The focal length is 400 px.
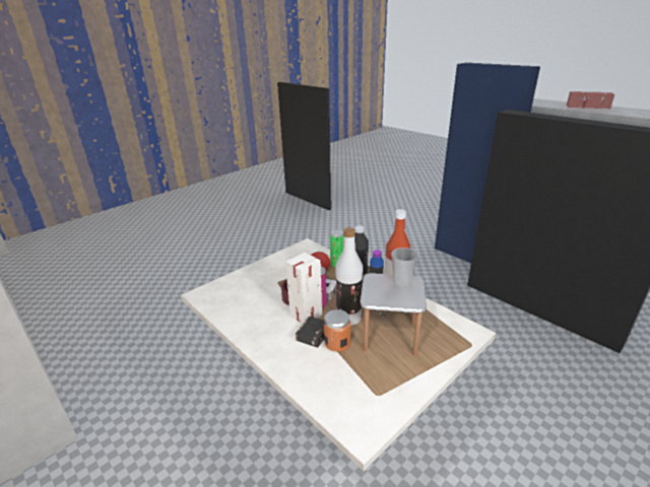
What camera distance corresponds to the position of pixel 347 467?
158.8 cm

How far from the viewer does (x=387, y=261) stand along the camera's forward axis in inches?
49.49

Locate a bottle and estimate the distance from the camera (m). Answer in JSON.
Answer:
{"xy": [349, 279], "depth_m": 1.131}

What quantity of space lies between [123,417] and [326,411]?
131.3cm

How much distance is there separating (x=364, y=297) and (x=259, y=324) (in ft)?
1.181

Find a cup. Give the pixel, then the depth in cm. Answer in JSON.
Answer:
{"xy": [403, 268], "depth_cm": 106.2}

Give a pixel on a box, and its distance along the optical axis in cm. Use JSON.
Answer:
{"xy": [304, 287], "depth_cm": 115.0}

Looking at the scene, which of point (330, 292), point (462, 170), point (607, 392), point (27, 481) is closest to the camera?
point (330, 292)

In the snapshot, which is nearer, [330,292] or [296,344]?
[296,344]

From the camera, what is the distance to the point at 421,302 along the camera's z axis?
1.036 metres

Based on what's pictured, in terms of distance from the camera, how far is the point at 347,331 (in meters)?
1.089

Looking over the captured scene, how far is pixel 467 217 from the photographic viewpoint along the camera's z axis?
2758 millimetres

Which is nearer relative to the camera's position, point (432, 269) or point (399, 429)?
point (399, 429)

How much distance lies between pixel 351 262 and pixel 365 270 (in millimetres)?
337

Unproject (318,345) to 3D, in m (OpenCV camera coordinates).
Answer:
(-0.018, 0.284, 1.127)

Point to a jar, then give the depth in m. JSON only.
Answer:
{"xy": [336, 331], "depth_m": 1.073}

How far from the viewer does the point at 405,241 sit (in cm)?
121.9

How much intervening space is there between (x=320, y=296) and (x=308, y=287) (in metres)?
0.073

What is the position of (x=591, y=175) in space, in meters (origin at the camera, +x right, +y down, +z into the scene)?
(1.243, -0.320, 1.887)

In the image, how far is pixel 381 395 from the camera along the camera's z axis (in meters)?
0.983

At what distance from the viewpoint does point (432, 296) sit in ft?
8.340
